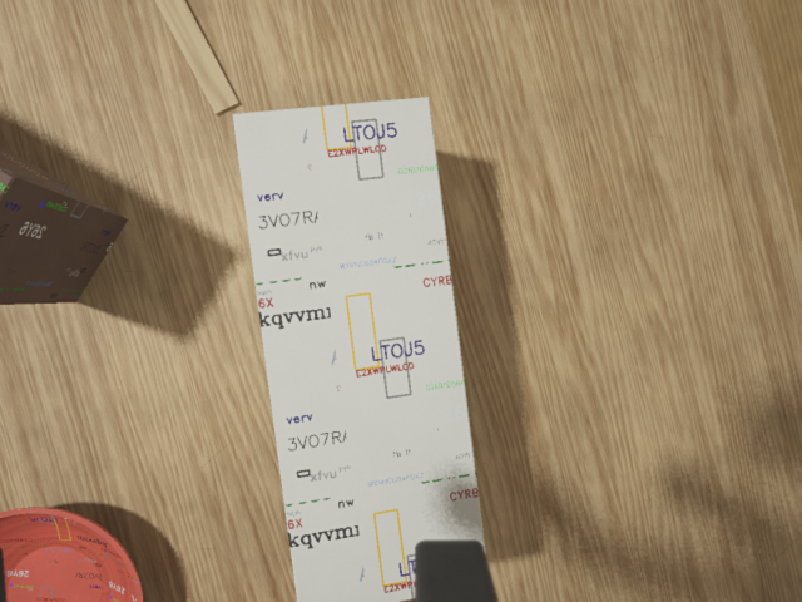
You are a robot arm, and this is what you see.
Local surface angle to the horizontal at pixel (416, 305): 0 deg
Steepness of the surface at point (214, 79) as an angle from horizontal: 0 deg
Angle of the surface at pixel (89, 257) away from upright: 0 deg
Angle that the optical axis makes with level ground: 83 deg
